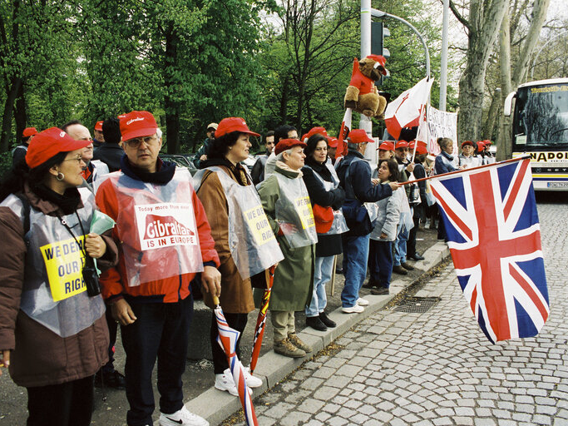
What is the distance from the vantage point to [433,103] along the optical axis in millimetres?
32180

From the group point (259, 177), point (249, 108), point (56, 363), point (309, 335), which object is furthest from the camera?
point (249, 108)

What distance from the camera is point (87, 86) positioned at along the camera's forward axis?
686 inches

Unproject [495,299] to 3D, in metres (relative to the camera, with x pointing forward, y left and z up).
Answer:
(4.22, -1.81, -0.74)

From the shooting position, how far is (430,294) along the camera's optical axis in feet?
20.9

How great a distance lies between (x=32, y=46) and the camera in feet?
51.0

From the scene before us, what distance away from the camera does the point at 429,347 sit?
4484 mm

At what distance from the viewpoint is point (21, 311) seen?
2127 mm

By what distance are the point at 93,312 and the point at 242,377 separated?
1044 millimetres

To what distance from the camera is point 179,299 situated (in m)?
2.73

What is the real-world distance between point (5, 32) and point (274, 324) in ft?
53.6

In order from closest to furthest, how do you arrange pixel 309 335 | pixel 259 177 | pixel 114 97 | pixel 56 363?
pixel 56 363, pixel 309 335, pixel 259 177, pixel 114 97

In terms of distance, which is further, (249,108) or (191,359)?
(249,108)

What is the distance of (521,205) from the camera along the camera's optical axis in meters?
4.30

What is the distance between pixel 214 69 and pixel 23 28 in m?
6.50

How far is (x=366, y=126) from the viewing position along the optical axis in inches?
305

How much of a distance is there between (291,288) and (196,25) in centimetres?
1470

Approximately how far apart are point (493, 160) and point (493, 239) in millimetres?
14637

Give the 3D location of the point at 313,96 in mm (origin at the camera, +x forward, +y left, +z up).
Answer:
(24086, -1471, 5758)

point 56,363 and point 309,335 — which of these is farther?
point 309,335

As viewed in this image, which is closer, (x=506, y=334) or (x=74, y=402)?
(x=74, y=402)

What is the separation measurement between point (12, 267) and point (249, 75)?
18.3 metres

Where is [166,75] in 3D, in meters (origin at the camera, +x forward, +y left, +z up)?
(18.09, 4.37, 5.13)
